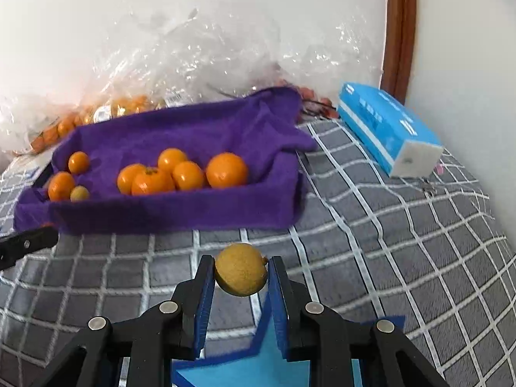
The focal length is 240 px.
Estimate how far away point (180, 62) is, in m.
0.345
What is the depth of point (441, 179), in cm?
24.1
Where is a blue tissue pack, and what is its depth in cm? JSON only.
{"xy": [387, 133], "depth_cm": 22.3}
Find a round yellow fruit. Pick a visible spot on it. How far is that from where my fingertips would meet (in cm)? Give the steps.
Where the fingertips would meet: at (243, 268), depth ~ 12.9 cm
Round yellow fruit: at (241, 274), depth ~ 10.2 cm
Forward = object depth - fingertip depth = 10.2 - 12.9 = -2.7 cm
Right of the fingertips ~ -0.1 cm
Down from the fingertips ~ -0.5 cm
Distance = sqrt(forward**2 + right**2 + down**2) = sqrt((-2.7)**2 + (-0.1)**2 + (-0.5)**2) = 2.7 cm
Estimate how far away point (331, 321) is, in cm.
6.7
